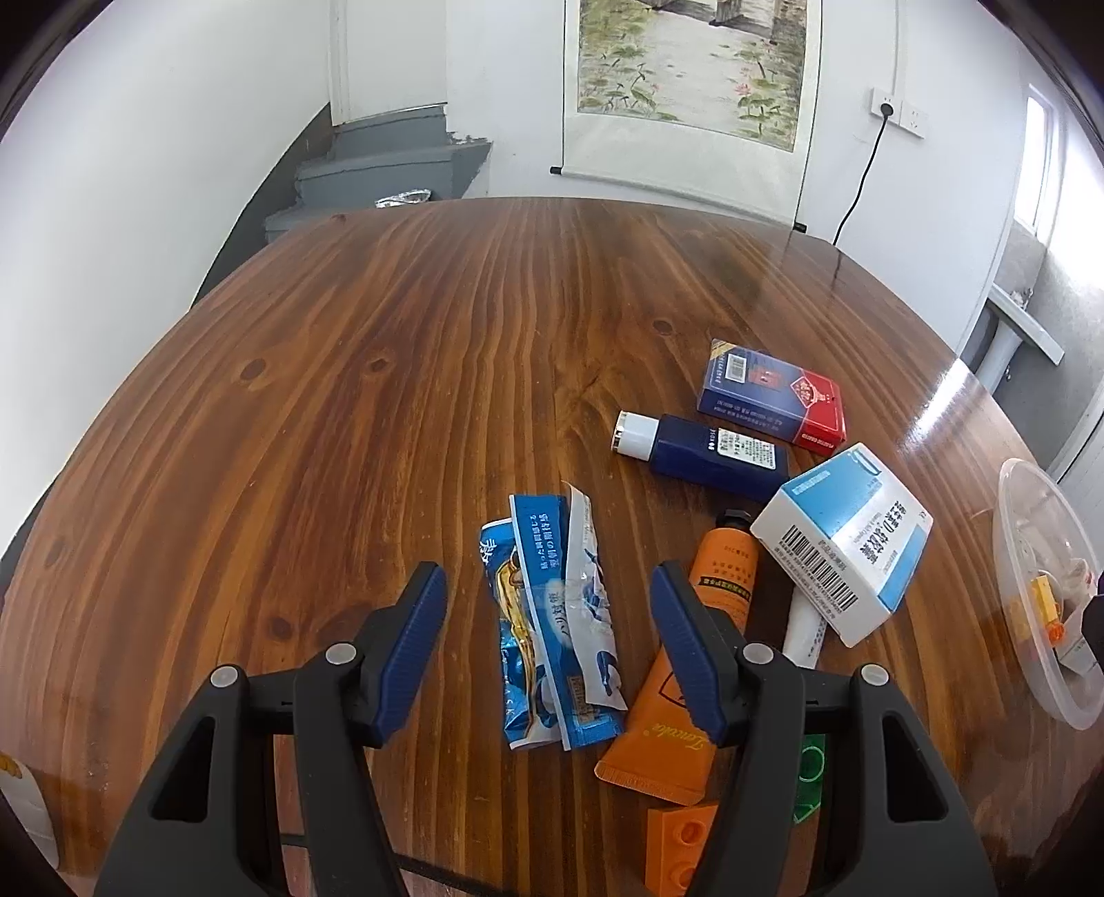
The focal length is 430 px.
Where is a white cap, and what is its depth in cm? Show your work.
Pixel: (634, 434)
Edges: (628, 455), (640, 415)
Size in the image = √((640 - 628)² + (455 - 415)²) = 42 px
Real size ≈ 2.0 cm
Depth = focal length × real size / size in the image = 430 × 2.0 / 42 = 20.5 cm
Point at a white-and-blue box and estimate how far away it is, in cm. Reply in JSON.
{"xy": [845, 528], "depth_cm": 12.4}
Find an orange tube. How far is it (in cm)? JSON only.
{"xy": [661, 755], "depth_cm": 10.6}
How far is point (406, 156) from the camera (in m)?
1.114
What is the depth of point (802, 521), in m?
0.126
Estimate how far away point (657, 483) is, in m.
0.195
